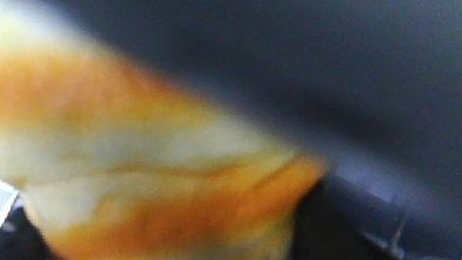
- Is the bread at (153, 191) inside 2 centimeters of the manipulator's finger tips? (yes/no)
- no
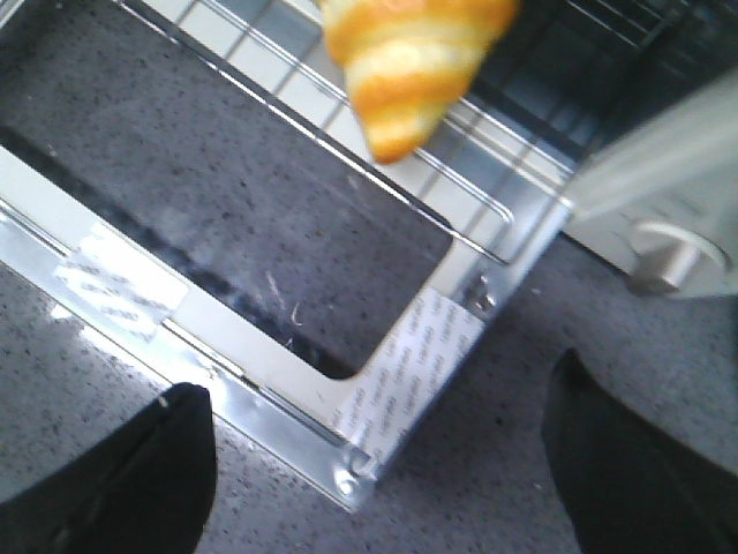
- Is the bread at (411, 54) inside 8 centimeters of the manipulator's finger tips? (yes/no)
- no
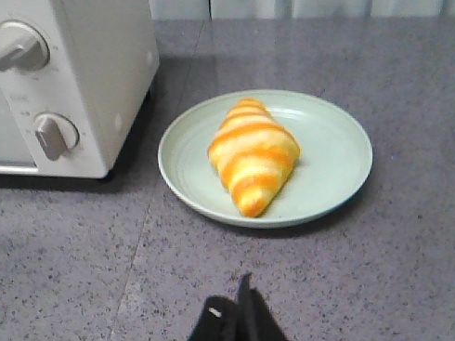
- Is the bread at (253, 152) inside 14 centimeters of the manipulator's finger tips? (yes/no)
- no
